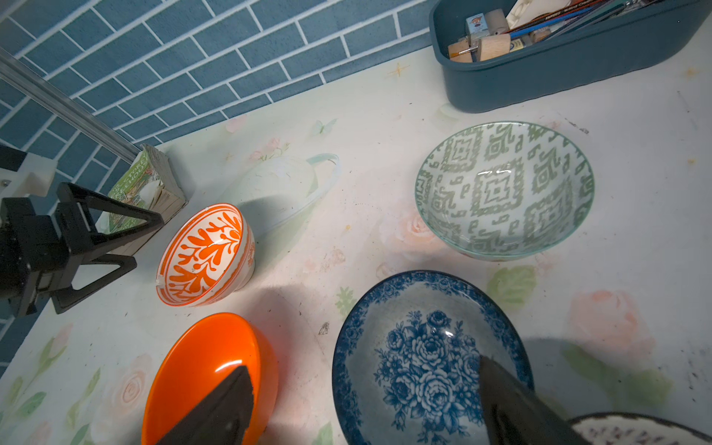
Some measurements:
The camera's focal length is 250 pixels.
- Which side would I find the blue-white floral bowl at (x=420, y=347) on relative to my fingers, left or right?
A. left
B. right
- B
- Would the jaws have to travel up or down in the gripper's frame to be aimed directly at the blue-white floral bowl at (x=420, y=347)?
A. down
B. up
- A
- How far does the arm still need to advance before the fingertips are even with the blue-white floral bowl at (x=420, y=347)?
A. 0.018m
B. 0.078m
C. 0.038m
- B
